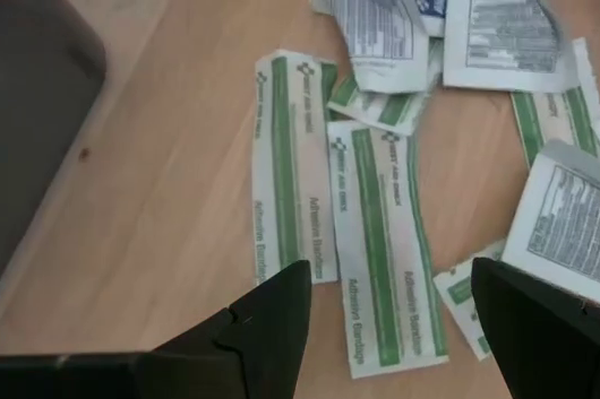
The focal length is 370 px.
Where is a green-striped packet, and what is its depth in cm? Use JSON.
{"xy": [557, 116], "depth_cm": 14.0}
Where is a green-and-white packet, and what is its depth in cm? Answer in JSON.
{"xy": [393, 323], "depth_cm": 12.7}
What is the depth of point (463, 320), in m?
0.129
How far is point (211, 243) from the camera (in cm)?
13.0
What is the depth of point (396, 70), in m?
0.132
